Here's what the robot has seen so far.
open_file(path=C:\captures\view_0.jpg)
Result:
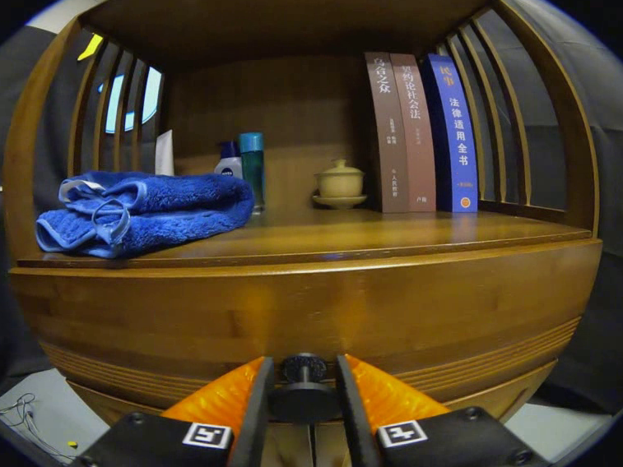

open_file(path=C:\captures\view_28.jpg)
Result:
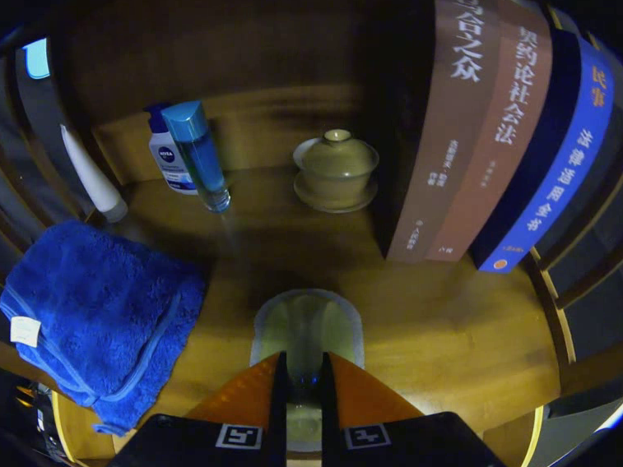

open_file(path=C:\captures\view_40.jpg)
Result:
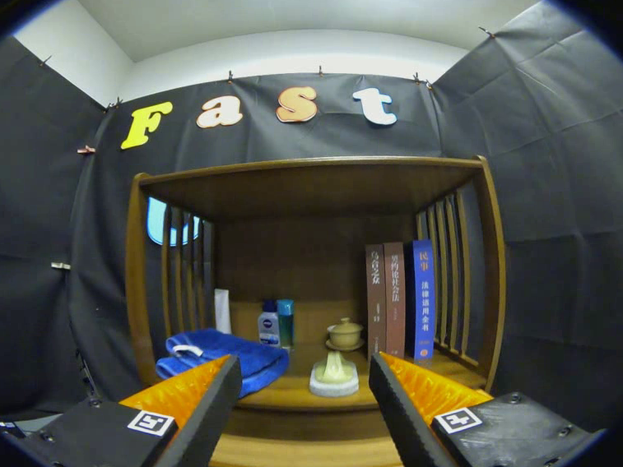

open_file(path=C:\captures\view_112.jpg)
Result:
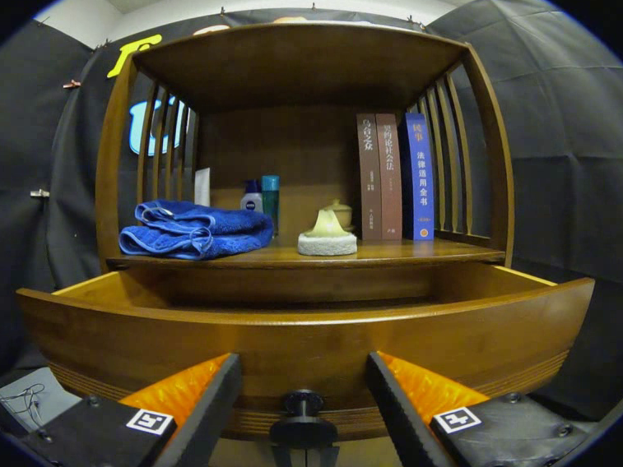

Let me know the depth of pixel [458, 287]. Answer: approximately 34.8 cm
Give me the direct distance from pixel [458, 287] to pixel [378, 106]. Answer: approximately 51.8 cm
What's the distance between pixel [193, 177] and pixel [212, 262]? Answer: approximately 38.0 cm
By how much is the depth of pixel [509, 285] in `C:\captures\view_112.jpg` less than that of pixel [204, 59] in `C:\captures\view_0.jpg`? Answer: 15.0 cm
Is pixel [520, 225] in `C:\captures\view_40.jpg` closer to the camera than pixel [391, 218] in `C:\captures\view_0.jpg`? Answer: no
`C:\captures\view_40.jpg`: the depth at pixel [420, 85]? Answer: approximately 121.0 cm
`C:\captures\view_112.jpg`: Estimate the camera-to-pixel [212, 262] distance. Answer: approximately 27.8 cm
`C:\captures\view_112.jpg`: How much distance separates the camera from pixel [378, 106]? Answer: approximately 59.1 cm
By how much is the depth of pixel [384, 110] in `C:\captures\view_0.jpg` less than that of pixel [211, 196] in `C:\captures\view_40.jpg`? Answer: 16.5 cm
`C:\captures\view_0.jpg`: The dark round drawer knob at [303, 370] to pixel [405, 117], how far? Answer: approximately 32.5 cm
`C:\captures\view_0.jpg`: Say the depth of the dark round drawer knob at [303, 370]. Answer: approximately 11.5 cm
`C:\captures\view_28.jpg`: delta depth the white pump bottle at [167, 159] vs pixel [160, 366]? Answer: approximately 10.6 cm
